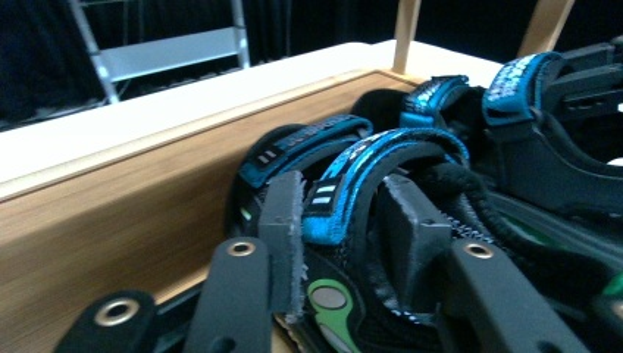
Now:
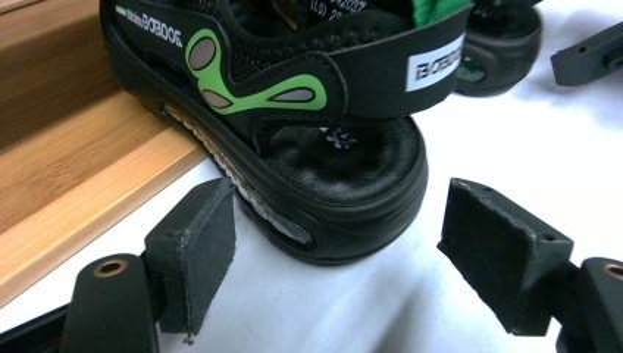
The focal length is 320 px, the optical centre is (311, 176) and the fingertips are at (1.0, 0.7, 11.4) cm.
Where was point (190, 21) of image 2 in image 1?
[320, 265]
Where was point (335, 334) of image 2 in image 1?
out of view
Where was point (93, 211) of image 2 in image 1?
out of view
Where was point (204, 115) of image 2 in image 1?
[314, 340]
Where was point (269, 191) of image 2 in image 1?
out of view
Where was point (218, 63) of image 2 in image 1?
[345, 315]
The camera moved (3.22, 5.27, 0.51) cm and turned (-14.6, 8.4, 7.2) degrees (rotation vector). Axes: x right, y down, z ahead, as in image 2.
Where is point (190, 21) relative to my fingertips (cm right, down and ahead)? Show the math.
Same point in image 1: (320, 265)
Lens distortion: small
Corrected for the turn = (320, 265) rotated by (14.6, -8.4, -7.2) degrees = (279, 183)
Parallax in y = 183 − 21 = 162 px
Pixels from centre = 183 − 176 = 7 px
Depth = (focal length × move down − pixels from centre × move ahead) ÷ parallax = (320 × 5.27 − 7 × 0.51) ÷ 162 = (1686.4 − 3.57) ÷ 162 = 1682.83 ÷ 162 = 10.4 cm
Right of the camera = (x − centre x) × depth ÷ focal length = (190 − 311) × 10.4 ÷ 320 = -3.9 cm
Down from the camera = (y − centre y) × depth ÷ focal length = (21 − 176) × 10.4 ÷ 320 = -5.0 cm
From the fingertips = (right, down, depth) − fingertips = (-3.9, -5.0, 10.4) − (1.0, 0.7, 11.4) = (-4.9, -5.7, -1.0) cm
Between the fingers? no
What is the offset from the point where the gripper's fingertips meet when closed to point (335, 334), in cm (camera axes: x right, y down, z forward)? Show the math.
Same point in image 1: out of view, so can't triangulate
Depth by eye ≈ 10.7 cm
Right of the camera = (x − centre x) × depth ÷ focal length = (335 − 311) × 10.7 ÷ 320 = 0.8 cm
Down from the camera = (y − centre y) × depth ÷ focal length = (334 − 176) × 10.7 ÷ 320 = 5.3 cm
From the fingertips = (right, down, depth) − fingertips = (0.8, 5.3, 10.7) − (1.0, 0.7, 11.4) = (-0.2, 4.6, -0.7) cm
Between the fingers? no
